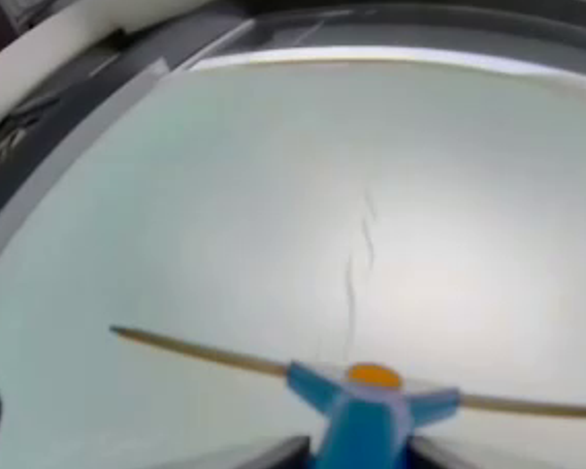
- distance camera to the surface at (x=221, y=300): 31 centimetres
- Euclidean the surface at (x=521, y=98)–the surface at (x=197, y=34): 96 centimetres
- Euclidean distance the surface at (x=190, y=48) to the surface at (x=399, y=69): 71 centimetres
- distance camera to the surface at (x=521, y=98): 41 centimetres
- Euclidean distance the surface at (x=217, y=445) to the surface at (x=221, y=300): 14 centimetres
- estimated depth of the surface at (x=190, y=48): 95 centimetres
